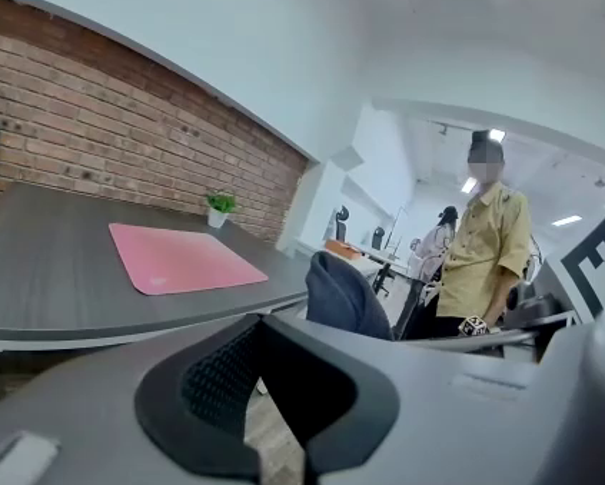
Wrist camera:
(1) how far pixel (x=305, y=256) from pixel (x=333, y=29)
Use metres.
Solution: It's about 1.873 metres.
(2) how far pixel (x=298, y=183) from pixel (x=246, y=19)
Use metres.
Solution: It's about 1.291 metres.
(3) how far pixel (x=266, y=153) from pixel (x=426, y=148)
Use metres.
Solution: It's about 4.202 metres.
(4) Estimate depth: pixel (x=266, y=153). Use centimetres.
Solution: About 141.0 centimetres from the camera.
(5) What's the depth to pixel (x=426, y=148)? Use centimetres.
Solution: Maybe 413.3 centimetres.
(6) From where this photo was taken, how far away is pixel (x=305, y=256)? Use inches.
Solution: Looks like 69.9 inches.
